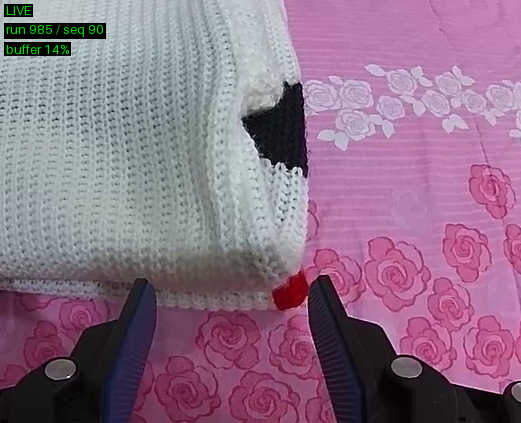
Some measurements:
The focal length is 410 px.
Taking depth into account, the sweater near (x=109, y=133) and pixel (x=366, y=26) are 22.8 centimeters apart.
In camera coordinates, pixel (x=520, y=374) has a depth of 19.1 centimeters.
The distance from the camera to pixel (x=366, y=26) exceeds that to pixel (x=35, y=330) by 11.2 centimeters.
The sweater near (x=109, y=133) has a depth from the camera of 18.6 centimeters.
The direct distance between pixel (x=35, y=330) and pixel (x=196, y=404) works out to 9.4 centimeters.
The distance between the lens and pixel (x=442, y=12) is 32.2 centimeters.
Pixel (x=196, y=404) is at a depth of 18.3 centimeters.
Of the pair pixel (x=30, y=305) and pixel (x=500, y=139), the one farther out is pixel (x=500, y=139).
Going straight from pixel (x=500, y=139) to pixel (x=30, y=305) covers 32.2 centimeters.
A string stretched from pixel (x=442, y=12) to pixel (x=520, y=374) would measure 30.2 centimeters.
